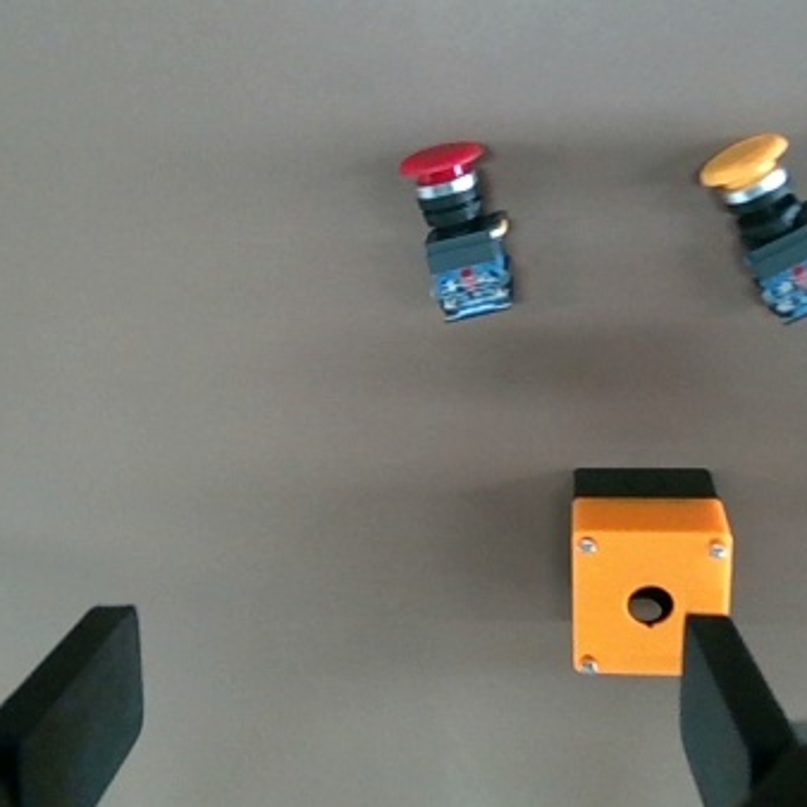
Operator: What vertical jog, in the end effector's frame, puts the fingertips in line with the red-capped button?
Robot: Shift 9.1 cm up to line up.
